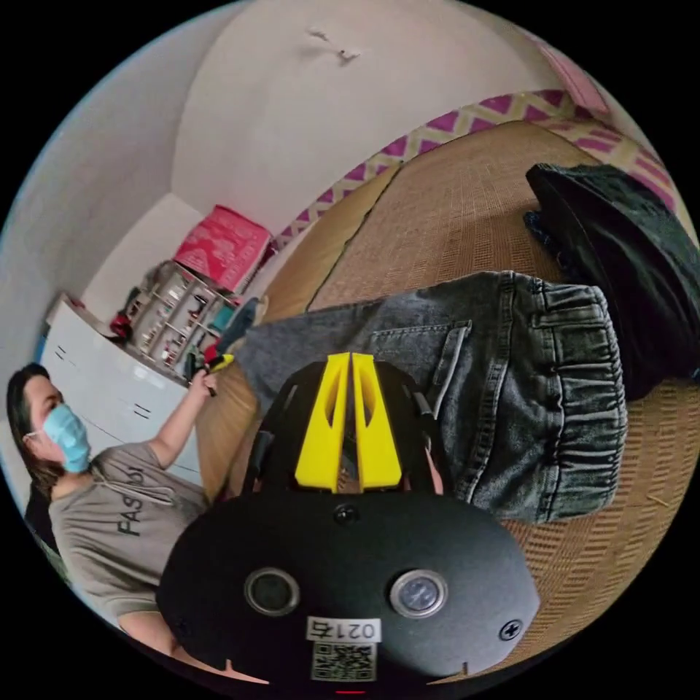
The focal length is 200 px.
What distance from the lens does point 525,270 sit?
208mm

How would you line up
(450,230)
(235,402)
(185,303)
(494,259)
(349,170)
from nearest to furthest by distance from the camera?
(494,259) < (450,230) < (235,402) < (349,170) < (185,303)

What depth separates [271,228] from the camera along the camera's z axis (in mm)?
2011

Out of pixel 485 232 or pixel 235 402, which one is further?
pixel 235 402

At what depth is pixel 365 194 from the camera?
964mm

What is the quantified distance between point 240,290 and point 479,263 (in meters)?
2.395

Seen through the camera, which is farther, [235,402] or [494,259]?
[235,402]

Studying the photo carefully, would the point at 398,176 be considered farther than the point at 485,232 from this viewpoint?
Yes

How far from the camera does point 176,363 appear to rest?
6.243ft

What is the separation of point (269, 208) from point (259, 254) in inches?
21.62

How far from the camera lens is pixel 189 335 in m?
1.986

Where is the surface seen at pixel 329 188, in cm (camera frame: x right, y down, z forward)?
(-20.2, -139.1, 137.3)

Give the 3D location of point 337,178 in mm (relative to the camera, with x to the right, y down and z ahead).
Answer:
(-123, -1403, 1268)

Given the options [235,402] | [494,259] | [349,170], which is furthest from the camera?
[349,170]

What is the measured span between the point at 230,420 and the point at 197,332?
2.179m

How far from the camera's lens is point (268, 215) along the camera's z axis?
184.0 cm

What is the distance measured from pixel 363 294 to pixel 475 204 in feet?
1.100

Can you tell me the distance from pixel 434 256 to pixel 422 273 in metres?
0.049

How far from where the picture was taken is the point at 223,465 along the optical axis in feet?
1.545

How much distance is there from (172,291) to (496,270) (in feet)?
9.624

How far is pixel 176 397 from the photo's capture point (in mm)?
1619

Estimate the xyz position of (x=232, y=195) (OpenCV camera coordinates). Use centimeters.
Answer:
(-134.9, -179.3, 164.9)

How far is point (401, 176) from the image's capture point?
0.790 meters
